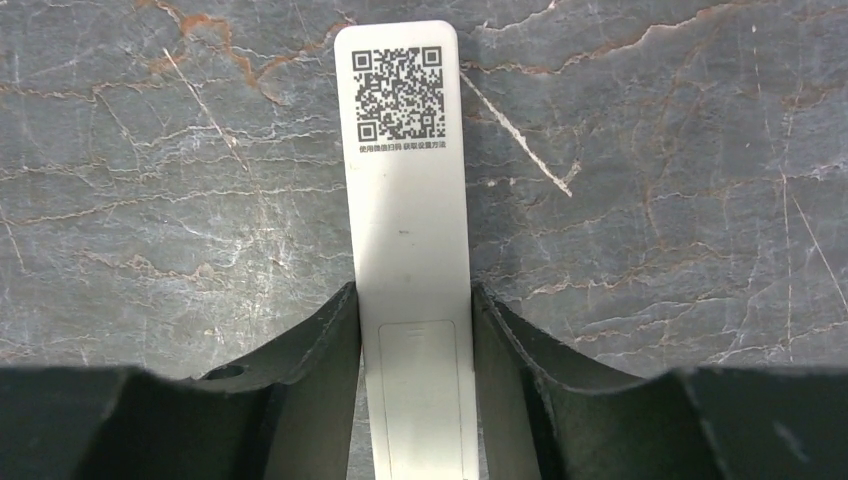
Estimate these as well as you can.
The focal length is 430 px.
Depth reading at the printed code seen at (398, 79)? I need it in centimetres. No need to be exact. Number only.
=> 12
